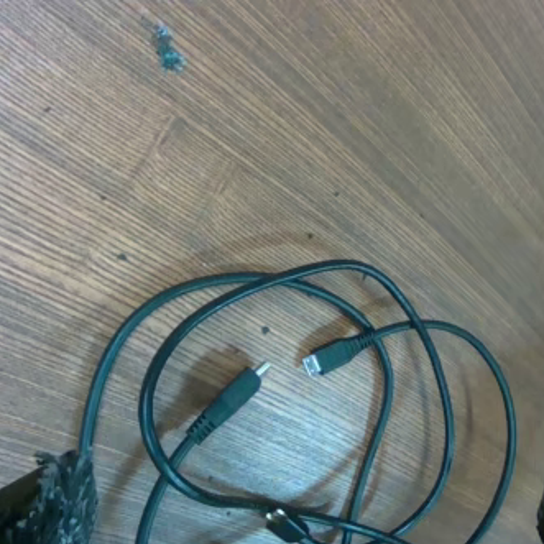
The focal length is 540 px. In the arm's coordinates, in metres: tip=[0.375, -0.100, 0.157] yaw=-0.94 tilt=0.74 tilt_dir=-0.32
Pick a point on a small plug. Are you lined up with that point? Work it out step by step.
Small plug: at (244, 387)
Going straight down, the gripper lands at: (88, 355)
Offset right in the picture ≈ 0.073 m
Offset up in the picture ≈ -0.021 m
Picture right, in the arm's axes = (cos(yaw), sin(yaw)) = (cos(-0.94), sin(-0.94)) = (0.590, -0.808)
Picture up, in the arm's axes = (-sin(yaw), cos(yaw)) = (0.808, 0.590)
Move = offset right × picture right + offset up × picture up = 0.073 × (0.590, -0.808) + (-0.021) × (0.808, 0.590) = (0.026, -0.071) m
New position = tip + move = (0.375, -0.100) + (0.026, -0.071) = (0.401, -0.171) m
Length of the move = √(0.026² + (-0.071)²) = 0.076 m
Lined up (within 0.02 m)? 0.076 ≥ 0.02, so no
